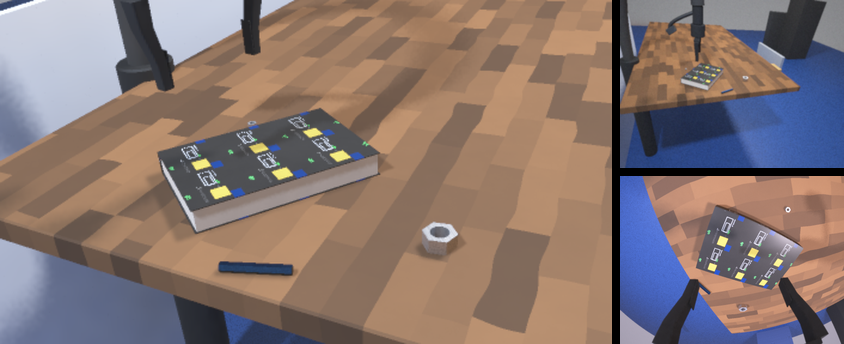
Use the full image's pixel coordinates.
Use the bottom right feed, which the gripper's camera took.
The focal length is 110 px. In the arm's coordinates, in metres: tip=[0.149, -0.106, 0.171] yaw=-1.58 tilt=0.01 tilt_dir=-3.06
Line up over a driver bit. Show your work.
Driver bit: at (704, 289)
Going straight down, the gripper lands at: (736, 246)
Offset right in the image ~ -0.086 m
Offset up in the image ~ -0.139 m
Image right, in the arm's axes = (cos(yaw), sin(yaw)) = (cos(-1.58), sin(-1.58)) = (-0.009, -1.000)
Image up, in the arm's axes = (-sin(yaw), cos(yaw)) = (1.000, -0.009)
Move = offset right * image right + offset up * image up = -0.086 * (-0.009, -1.000) + (-0.139) * (1.000, -0.009) = (-0.138, 0.087) m
Target = tip + move = (0.149, -0.106) + (-0.138, 0.087) = (0.011, -0.019) m
Distance to move = sqrt((-0.138)**2 + 0.087**2) = 0.163 m
Lined up before the move (within 0.02 m)? 0.163 >= 0.02, so no
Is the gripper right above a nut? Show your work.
Nut: at (788, 209)
Going straight down, the gripper lands at: (736, 246)
Offset right in the image ~ 0.104 m
Offset up in the image ~ 0.072 m
Image right, in the arm's axes = (cos(yaw), sin(yaw)) = (cos(-1.58), sin(-1.58)) = (-0.009, -1.000)
Image up, in the arm's axes = (-sin(yaw), cos(yaw)) = (1.000, -0.009)
Move = offset right * image right + offset up * image up = 0.104 * (-0.009, -1.000) + 0.072 * (1.000, -0.009) = (0.071, -0.105) m
Target = tip + move = (0.149, -0.106) + (0.071, -0.105) = (0.220, -0.211) m
Distance to move = sqrt(0.071**2 + (-0.105)**2) = 0.127 m
Lined up (within 0.02 m)? 0.127 >= 0.02, so no
